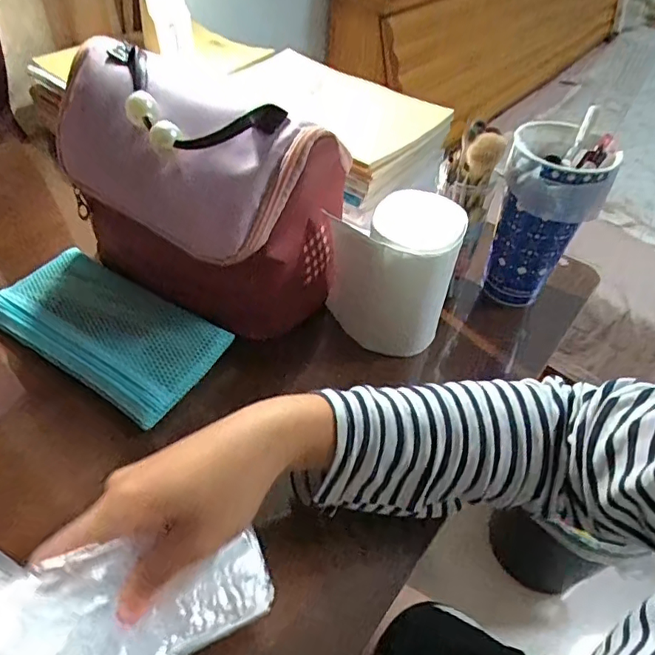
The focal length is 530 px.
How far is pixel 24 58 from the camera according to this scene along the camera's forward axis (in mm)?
696

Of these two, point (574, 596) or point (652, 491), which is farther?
point (574, 596)

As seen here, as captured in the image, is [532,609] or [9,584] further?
[532,609]

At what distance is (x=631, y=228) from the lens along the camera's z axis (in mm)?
1163

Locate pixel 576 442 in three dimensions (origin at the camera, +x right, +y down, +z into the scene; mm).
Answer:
(157, 73, 333)

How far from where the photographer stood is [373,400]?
0.319 meters

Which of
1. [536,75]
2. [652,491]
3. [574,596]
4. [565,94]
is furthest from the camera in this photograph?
[565,94]

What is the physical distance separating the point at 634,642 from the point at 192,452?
239 millimetres

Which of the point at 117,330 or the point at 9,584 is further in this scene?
the point at 117,330

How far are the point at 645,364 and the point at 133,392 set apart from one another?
0.987 metres

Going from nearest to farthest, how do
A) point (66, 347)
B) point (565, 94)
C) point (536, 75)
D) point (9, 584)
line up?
1. point (9, 584)
2. point (66, 347)
3. point (536, 75)
4. point (565, 94)

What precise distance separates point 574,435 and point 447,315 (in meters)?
0.218

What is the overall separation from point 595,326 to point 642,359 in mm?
104

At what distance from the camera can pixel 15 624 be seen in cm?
22.2

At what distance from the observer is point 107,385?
1.393 feet

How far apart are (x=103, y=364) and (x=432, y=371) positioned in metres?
0.395

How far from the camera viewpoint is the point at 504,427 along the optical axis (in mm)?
334

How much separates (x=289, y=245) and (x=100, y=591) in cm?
27.0

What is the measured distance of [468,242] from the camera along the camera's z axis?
49.4 cm

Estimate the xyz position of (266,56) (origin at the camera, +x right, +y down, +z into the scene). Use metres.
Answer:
(-0.088, -0.393, 0.765)

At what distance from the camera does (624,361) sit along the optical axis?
1047mm

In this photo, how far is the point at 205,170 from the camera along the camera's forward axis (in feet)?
1.280

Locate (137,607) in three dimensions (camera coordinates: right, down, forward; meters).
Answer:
(-0.098, 0.144, 0.271)
